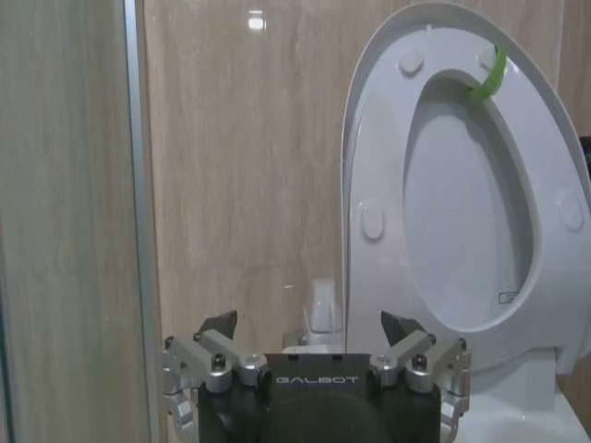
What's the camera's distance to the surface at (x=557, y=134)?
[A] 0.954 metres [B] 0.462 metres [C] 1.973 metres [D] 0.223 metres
B
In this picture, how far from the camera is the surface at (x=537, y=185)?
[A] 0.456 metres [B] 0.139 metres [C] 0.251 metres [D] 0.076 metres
A
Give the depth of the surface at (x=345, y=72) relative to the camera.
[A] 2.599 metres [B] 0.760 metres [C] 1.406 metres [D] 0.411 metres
B
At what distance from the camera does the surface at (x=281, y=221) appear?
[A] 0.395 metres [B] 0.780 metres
B
